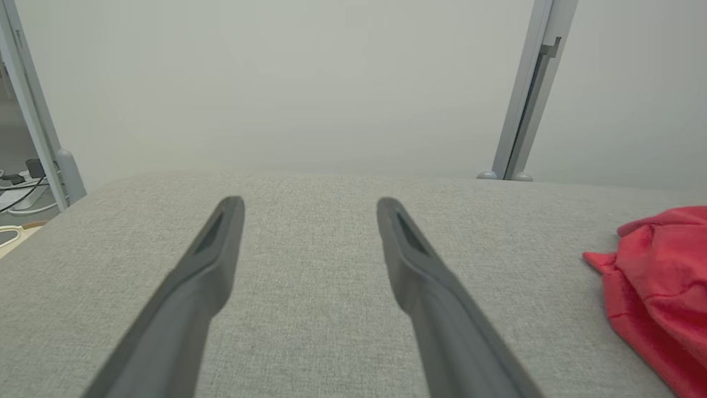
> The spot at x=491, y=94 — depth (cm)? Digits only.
66.1
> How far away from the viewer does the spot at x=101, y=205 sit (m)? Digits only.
0.366
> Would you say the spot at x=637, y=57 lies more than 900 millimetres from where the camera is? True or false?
False
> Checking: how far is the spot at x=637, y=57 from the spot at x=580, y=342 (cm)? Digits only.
62.1
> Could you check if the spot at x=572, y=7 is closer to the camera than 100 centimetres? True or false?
True
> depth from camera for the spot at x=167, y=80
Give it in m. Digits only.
0.658
